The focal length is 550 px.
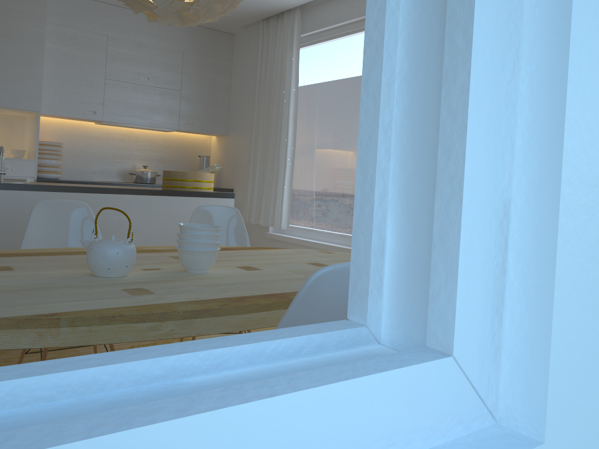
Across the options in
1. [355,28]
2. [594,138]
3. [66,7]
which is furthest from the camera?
[66,7]

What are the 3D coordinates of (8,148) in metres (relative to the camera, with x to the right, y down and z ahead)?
(-2.78, -0.72, 5.24)

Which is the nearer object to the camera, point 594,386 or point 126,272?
point 594,386

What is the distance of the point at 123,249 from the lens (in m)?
1.68

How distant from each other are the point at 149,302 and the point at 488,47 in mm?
1317

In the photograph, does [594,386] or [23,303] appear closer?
[594,386]

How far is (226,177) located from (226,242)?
3.23 metres

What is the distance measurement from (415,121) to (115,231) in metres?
3.56

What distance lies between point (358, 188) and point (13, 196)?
3.39 m

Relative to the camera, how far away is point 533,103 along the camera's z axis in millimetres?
189

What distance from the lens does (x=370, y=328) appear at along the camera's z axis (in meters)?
0.22

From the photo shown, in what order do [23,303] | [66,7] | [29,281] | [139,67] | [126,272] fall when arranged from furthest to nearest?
[139,67]
[66,7]
[126,272]
[29,281]
[23,303]

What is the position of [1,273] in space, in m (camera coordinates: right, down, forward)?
(-0.89, 0.14, 1.66)

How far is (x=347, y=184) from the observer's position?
4.72 metres

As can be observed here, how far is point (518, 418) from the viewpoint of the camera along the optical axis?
7.7 inches

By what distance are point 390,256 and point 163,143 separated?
6.22 meters

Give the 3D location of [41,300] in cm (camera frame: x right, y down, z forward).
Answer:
(-63, 18, 136)

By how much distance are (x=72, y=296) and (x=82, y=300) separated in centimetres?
4

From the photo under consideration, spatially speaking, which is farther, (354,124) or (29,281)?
(354,124)

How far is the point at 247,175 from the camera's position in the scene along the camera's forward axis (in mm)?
5857

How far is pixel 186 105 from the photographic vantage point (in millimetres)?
5872

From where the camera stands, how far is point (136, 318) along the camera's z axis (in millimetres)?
1283

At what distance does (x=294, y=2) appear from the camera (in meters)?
4.88
